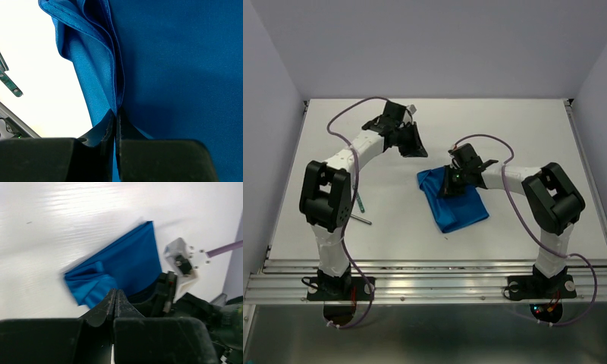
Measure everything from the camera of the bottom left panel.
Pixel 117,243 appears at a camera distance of twenty-six centimetres.
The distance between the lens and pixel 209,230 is forty-three centimetres.
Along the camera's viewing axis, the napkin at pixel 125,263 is twenty-eight centimetres out.
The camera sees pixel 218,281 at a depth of sixty-two centimetres.
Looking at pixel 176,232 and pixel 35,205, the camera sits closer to pixel 35,205.
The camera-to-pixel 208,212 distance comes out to forty centimetres.
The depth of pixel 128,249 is twenty-eight centimetres.
